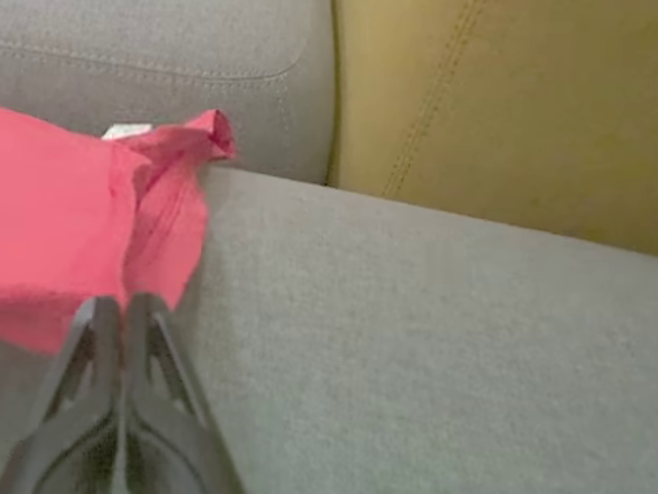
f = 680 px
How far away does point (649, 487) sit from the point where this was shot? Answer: 25.1cm
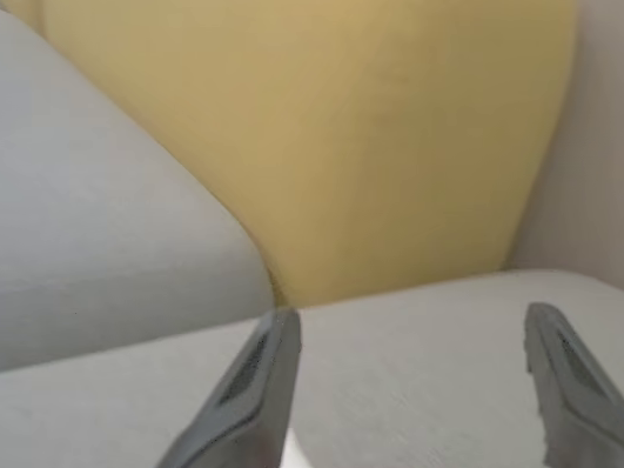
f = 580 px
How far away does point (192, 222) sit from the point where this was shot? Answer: 58.7cm
